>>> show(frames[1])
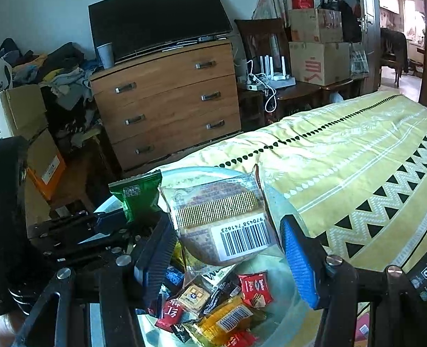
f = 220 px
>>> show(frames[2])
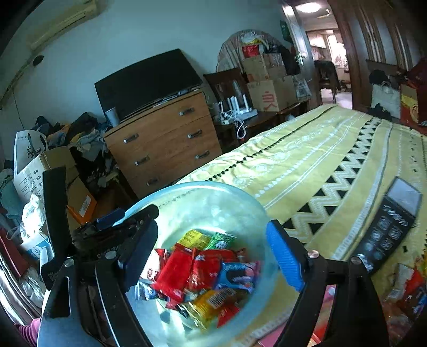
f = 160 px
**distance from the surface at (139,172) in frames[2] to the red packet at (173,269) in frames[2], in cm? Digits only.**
93.1

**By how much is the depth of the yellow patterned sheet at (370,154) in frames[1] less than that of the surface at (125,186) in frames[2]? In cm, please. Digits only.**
58.7

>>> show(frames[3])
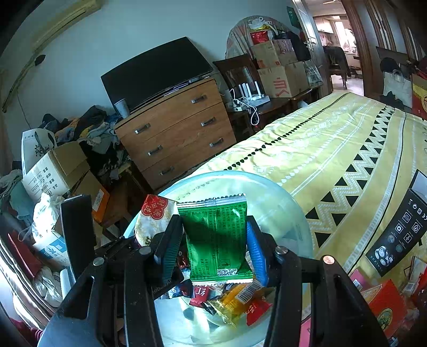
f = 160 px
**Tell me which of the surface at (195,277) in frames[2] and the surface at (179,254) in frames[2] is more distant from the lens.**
surface at (179,254) in frames[2]

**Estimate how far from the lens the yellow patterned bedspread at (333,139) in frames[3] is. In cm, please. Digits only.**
46.7

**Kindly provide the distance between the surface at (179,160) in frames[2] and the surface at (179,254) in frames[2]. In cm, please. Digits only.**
94.3

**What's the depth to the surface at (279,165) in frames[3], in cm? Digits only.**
47.4

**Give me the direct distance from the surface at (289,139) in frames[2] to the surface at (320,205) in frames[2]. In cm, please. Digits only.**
38.0

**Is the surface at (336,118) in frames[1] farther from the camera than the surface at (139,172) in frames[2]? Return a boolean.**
False

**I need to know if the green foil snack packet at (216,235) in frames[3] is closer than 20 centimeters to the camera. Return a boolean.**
True

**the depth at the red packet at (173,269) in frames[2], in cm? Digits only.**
26.0

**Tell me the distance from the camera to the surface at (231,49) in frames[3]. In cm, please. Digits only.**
126.5

